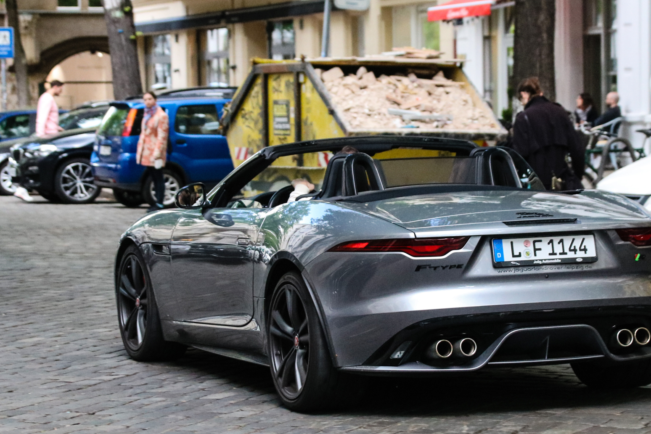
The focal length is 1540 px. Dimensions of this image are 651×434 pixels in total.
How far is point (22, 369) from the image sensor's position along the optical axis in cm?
894

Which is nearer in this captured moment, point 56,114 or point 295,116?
point 295,116

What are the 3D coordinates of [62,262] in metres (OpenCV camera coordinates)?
(-2.65, 0.46, 15.44)

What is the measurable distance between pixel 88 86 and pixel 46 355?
56.8 metres

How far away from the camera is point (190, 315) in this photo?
8.49 metres

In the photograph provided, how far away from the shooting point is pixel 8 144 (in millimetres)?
29232

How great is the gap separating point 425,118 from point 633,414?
423 inches

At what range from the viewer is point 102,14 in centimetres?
6419

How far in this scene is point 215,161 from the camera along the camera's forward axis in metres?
23.3

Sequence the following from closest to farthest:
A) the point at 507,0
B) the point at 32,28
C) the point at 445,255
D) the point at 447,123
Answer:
the point at 445,255
the point at 447,123
the point at 507,0
the point at 32,28

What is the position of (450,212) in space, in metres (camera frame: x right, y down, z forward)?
(0.56, -0.02, 6.84)

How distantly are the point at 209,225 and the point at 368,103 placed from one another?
9.21 m

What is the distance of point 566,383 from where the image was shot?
26.1 ft

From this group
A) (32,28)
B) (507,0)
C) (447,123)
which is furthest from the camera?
(32,28)

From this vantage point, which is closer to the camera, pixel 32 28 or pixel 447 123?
pixel 447 123

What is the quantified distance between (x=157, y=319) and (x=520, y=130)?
24.9 ft

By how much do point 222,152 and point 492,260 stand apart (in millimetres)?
16888

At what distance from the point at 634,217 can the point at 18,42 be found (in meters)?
48.9

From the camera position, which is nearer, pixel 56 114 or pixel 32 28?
pixel 56 114

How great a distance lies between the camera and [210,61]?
4448 cm

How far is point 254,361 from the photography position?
782 centimetres

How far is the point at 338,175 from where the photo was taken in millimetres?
7365

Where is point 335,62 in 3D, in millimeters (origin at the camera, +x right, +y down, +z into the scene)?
(119, -1779, 17693)
